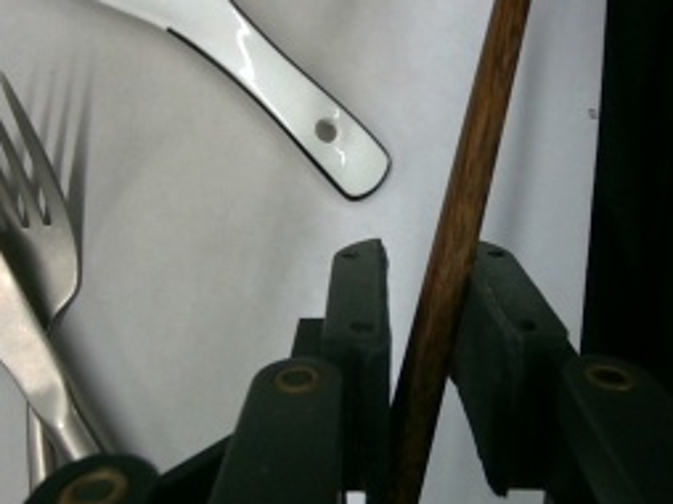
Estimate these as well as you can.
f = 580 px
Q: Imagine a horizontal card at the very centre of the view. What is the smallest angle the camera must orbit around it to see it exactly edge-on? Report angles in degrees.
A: About 85°.
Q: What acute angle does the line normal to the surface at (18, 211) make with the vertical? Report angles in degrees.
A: About 7°.
